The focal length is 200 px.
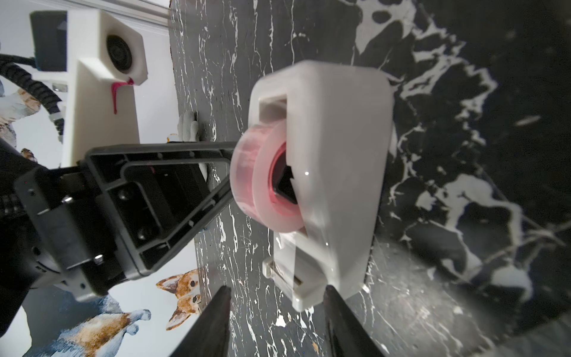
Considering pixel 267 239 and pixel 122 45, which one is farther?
pixel 267 239

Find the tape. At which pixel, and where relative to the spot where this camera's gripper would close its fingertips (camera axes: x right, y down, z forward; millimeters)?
(263, 185), offset (-7, -49, -14)

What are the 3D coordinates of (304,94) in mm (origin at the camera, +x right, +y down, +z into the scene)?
(10, -29, 73)

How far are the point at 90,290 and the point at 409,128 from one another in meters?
0.164

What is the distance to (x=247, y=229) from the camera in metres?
0.244

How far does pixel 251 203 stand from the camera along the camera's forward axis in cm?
8.3

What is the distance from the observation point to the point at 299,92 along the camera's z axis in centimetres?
7.4

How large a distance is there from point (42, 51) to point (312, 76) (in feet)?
0.474

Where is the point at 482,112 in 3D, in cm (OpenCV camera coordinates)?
(7.3, -2.3, 7.1)

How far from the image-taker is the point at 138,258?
0.102 m

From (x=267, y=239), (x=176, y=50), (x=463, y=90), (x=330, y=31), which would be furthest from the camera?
(x=176, y=50)

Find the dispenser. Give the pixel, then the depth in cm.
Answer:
[339, 154], 8.2 cm

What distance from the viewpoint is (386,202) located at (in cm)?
10.2

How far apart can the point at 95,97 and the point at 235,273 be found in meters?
0.259

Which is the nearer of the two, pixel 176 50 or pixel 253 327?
pixel 253 327

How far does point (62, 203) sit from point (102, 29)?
0.286 ft

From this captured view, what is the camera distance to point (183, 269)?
57.5 cm

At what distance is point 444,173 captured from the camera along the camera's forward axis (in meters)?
0.082

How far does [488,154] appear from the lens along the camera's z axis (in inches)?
2.80
